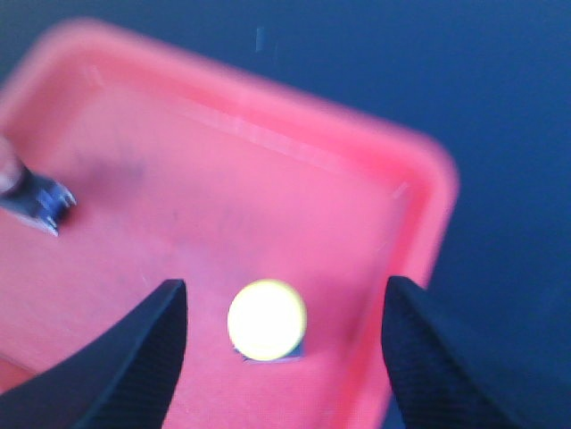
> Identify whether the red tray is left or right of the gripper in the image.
Hmm, left.
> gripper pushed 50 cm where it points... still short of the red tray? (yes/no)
No
